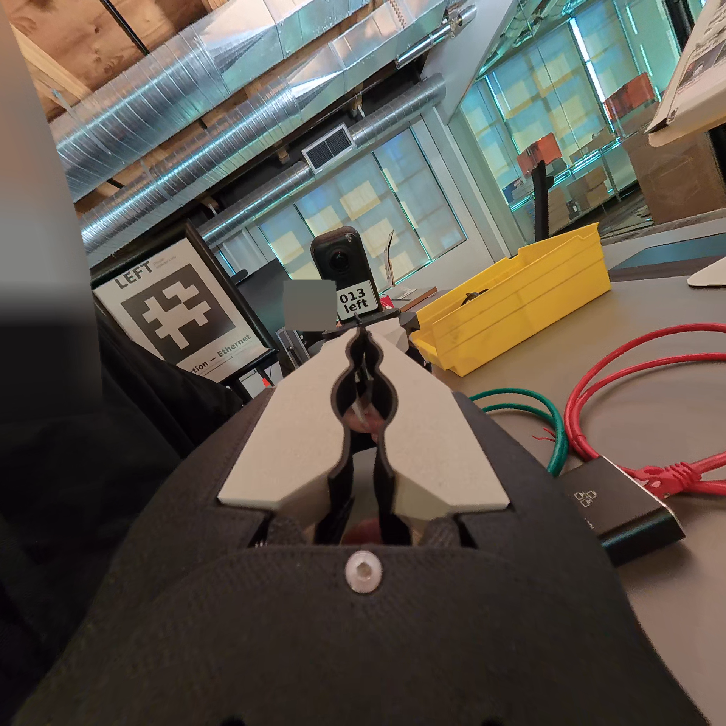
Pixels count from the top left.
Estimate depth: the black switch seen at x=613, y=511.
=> about 0.164 metres
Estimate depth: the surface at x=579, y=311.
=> about 0.463 metres
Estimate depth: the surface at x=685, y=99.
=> about 0.329 metres
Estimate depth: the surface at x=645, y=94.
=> about 3.977 metres
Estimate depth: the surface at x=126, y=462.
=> about 0.265 metres
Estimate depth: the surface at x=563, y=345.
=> about 0.400 metres
